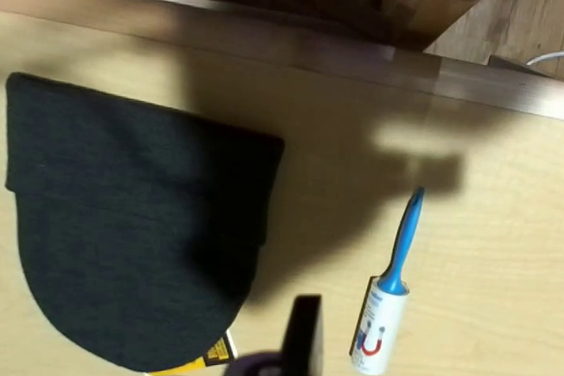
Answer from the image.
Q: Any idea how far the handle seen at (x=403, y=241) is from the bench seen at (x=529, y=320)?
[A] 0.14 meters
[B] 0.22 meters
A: [A] 0.14 meters
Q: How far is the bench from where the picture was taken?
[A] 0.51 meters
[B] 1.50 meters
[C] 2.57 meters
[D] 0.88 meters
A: [A] 0.51 meters
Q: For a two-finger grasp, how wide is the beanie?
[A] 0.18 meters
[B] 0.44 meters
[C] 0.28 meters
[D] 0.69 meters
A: [A] 0.18 meters
